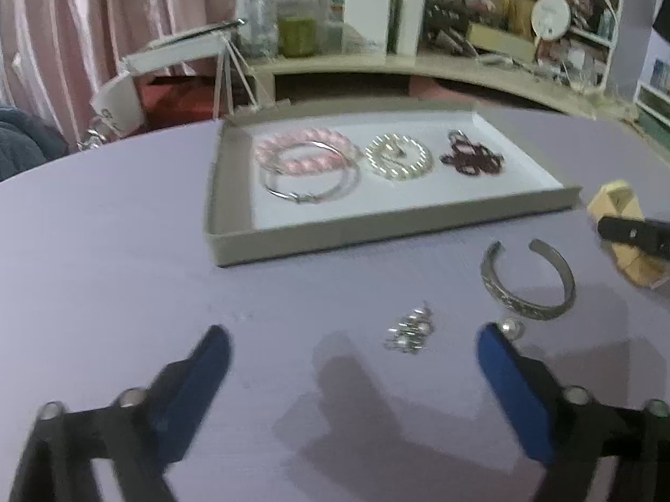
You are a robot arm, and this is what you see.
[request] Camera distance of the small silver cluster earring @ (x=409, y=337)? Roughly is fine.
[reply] around 16 cm
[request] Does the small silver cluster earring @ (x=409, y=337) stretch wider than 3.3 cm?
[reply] no
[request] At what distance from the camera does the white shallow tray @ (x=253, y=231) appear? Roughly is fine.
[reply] around 18 cm
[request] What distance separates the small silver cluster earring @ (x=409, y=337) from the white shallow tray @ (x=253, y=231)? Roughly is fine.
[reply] around 10 cm
